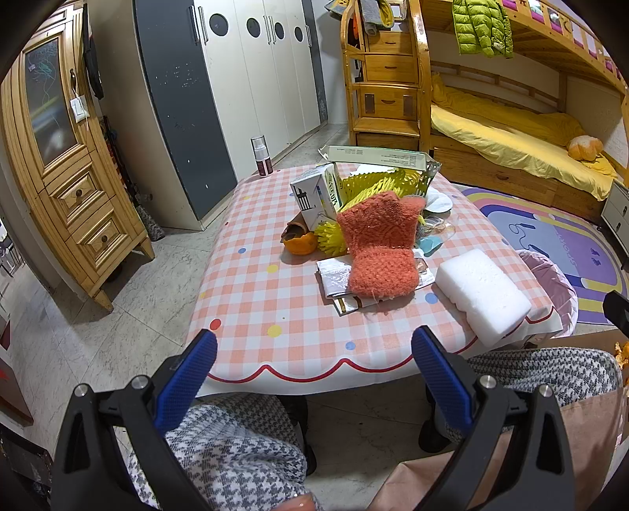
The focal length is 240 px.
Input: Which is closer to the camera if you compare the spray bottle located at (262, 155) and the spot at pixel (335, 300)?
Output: The spot at pixel (335, 300).
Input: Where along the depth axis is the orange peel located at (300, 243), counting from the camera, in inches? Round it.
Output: Approximately 11 in.
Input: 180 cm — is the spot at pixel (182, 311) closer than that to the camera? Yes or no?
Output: Yes.
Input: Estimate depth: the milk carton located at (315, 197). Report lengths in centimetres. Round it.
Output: Approximately 26 cm.
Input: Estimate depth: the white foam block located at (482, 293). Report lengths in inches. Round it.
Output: Approximately 8 in.
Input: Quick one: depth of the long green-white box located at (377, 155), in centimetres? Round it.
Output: Approximately 29 cm.
